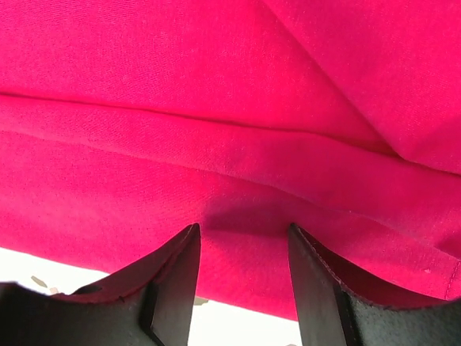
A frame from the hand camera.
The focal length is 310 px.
Measured from the camera, the pink cloth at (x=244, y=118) is 5.2 in away.
